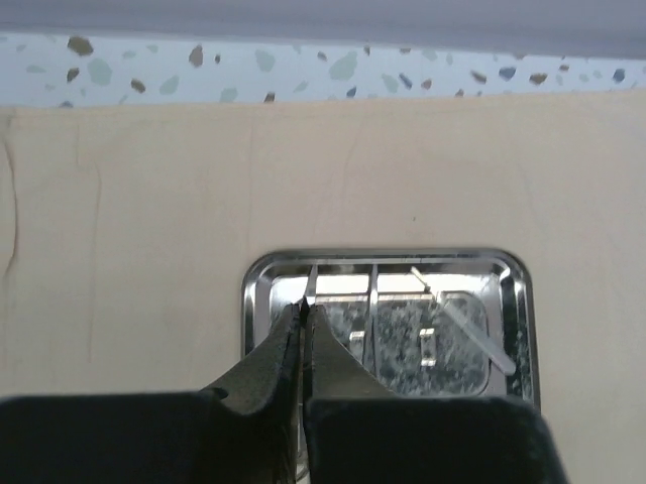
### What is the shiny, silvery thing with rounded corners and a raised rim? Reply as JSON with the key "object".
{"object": "metal tray"}

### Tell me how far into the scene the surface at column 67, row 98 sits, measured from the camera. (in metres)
0.321

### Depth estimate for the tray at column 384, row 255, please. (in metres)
0.331

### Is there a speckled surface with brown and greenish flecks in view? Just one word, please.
Yes

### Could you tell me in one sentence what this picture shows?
A dark two-fingered gripper reaches over a shiny metal tray holding a few slender items, which sits on a cream-coloured cloth with a strip of speckled surface beyond it.

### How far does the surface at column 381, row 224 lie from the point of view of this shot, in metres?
0.336

